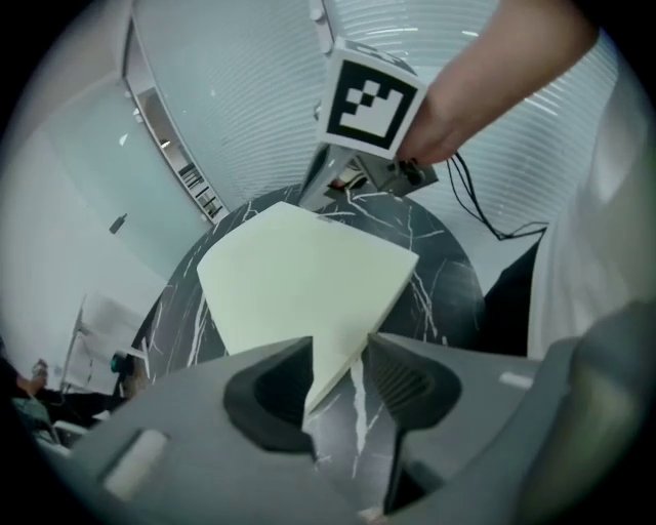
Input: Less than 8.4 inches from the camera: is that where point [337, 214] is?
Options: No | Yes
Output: No
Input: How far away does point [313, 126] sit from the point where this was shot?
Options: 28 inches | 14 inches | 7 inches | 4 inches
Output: 14 inches
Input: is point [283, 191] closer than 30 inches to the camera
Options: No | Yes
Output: Yes
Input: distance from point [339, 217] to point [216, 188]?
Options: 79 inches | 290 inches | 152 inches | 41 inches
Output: 41 inches
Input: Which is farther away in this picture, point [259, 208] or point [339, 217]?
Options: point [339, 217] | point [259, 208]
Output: point [259, 208]
